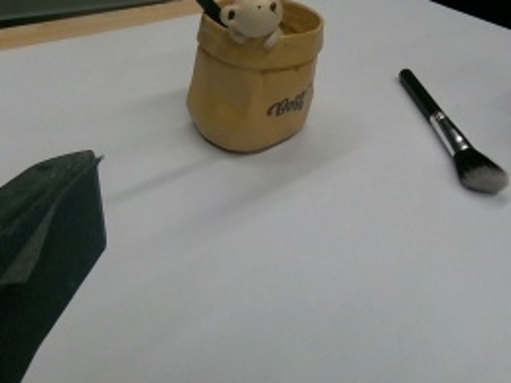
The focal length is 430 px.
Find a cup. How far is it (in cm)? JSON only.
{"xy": [251, 83], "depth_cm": 24.5}
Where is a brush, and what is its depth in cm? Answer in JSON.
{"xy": [482, 174], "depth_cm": 26.1}
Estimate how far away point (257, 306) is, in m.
0.188
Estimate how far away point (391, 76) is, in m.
0.392
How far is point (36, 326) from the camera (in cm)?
6.9
